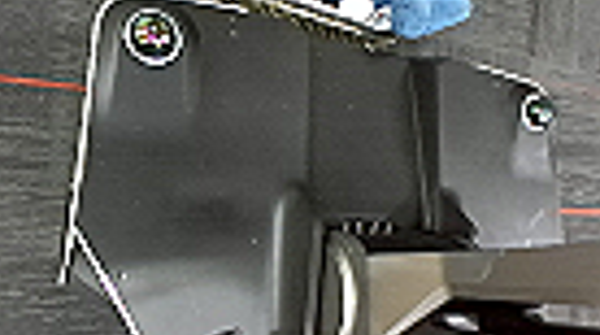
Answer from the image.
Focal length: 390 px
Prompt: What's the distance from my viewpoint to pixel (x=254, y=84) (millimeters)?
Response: 431 mm

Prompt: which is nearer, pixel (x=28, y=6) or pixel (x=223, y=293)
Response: Pixel (x=223, y=293)

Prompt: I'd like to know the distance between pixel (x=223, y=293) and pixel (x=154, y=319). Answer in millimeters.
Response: 68 mm

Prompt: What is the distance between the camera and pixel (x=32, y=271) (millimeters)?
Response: 570 mm

